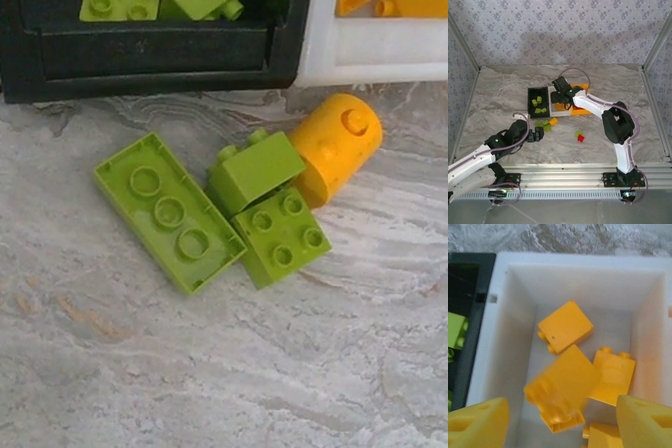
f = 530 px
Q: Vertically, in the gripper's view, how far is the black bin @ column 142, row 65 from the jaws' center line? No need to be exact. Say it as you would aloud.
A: Up: four centimetres.
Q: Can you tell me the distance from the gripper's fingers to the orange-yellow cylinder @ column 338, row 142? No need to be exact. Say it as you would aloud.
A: Sixteen centimetres.
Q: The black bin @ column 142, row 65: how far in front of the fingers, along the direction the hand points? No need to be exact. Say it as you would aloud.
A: Fourteen centimetres.
